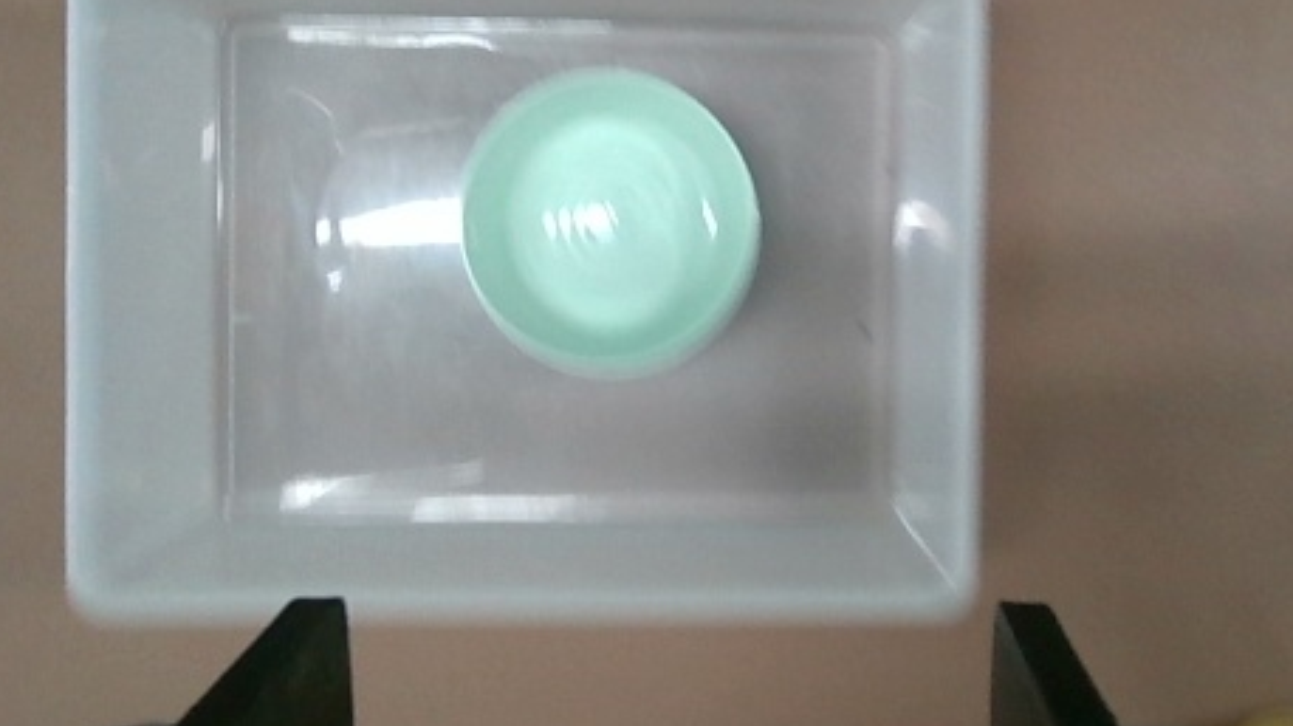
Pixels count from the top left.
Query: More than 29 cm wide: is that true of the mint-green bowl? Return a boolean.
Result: false
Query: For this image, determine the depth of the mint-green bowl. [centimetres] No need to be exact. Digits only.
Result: 48
